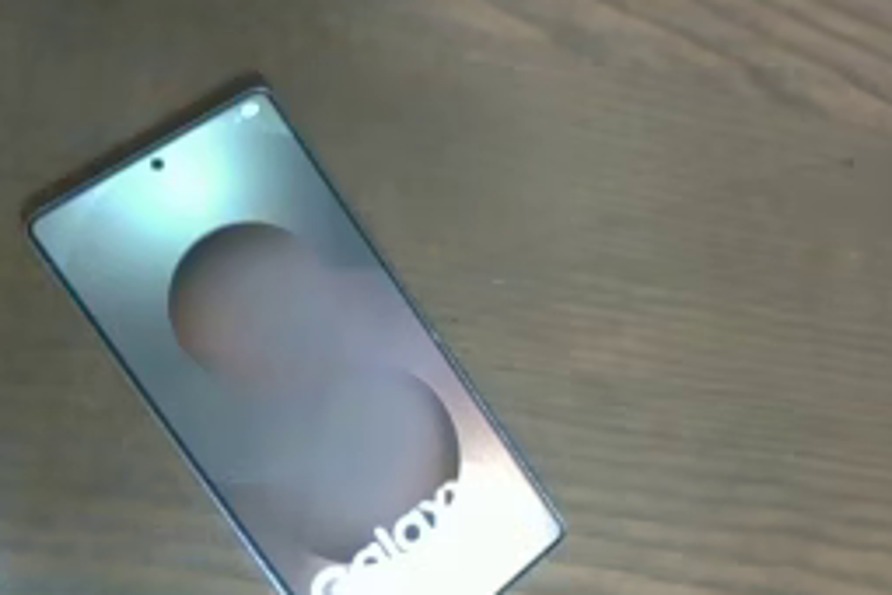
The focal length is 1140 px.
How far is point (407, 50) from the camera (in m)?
0.361
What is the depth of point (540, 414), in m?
0.361
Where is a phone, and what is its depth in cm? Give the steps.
Pixel: (215, 264)
Endpoints: (193, 466), (414, 311)
Size in the image = √((414 − 193)² + (466 − 311)²) = 270 px
Physical size ≈ 7.6 cm
Depth = focal length × physical size / size in the image = 1140 × 7.6 / 270 = 32.1 cm
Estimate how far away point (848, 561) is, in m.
0.406
